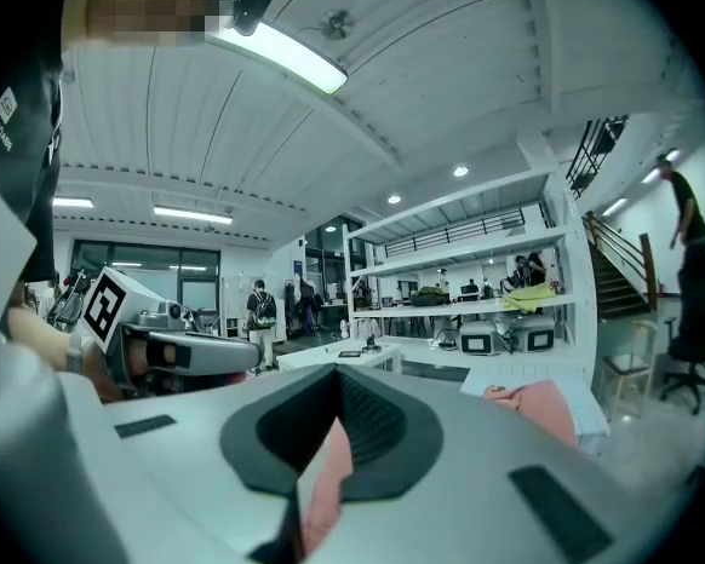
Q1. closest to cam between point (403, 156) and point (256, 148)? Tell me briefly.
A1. Closer: point (256, 148)

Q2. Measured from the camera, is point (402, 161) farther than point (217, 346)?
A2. Yes

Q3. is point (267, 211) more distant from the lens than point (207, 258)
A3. No

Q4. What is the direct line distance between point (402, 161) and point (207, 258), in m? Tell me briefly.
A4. Just about 4.17 m.

